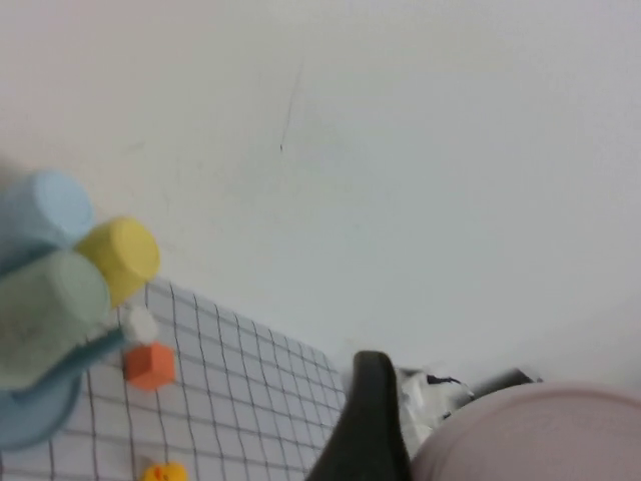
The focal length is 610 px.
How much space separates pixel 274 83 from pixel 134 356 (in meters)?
0.33

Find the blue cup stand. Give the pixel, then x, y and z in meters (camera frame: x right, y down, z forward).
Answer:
[30, 426], at (-0.248, 0.154, 0.523)

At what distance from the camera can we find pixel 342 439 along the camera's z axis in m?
0.08

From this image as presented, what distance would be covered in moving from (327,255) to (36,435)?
390mm

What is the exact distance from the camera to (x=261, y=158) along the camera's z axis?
633mm

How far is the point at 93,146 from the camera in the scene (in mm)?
586

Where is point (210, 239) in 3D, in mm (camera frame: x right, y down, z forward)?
(-133, -7, 725)

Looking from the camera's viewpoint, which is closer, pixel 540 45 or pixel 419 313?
pixel 540 45

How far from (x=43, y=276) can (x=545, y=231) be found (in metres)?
0.65

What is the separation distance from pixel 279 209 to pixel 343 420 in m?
0.62

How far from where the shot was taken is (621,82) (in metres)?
0.64

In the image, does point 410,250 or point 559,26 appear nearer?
point 559,26

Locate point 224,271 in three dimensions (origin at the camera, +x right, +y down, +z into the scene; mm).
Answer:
(-126, 32, 784)

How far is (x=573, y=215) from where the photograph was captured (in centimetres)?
81.6

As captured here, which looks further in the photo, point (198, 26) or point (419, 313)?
point (419, 313)

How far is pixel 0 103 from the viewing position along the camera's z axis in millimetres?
532

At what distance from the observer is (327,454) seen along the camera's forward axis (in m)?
0.08

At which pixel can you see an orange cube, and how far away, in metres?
(151, 366), 0.650 metres

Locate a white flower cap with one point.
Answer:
(141, 325)

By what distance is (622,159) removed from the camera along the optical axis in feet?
2.42
